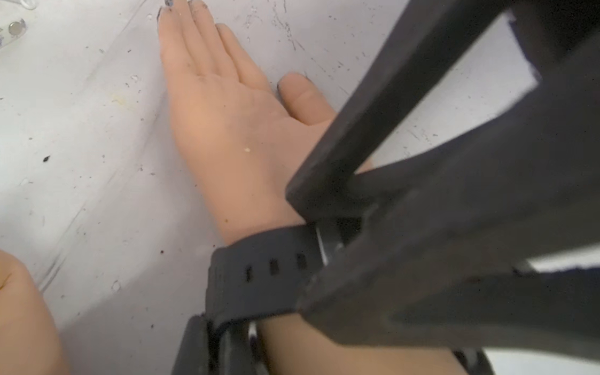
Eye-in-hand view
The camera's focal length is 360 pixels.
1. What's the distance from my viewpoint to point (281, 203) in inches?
5 inches.
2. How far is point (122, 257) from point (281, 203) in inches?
3 inches.
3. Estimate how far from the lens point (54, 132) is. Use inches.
7 inches.
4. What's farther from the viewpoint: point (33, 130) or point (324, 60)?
Point (324, 60).
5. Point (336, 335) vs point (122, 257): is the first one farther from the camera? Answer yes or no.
No.
